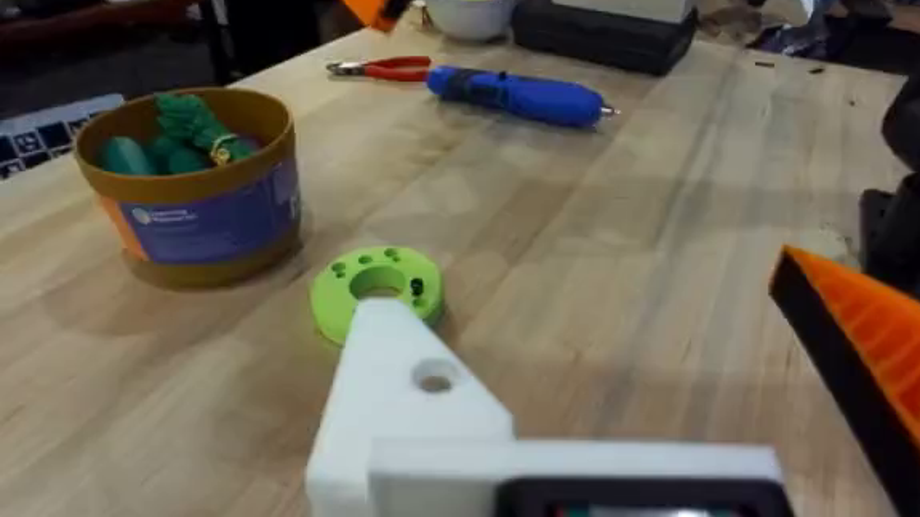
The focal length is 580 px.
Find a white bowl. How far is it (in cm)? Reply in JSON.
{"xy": [468, 7], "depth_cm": 80.7}
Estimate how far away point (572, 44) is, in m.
0.816
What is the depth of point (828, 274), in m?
0.177
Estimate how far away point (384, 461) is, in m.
0.103
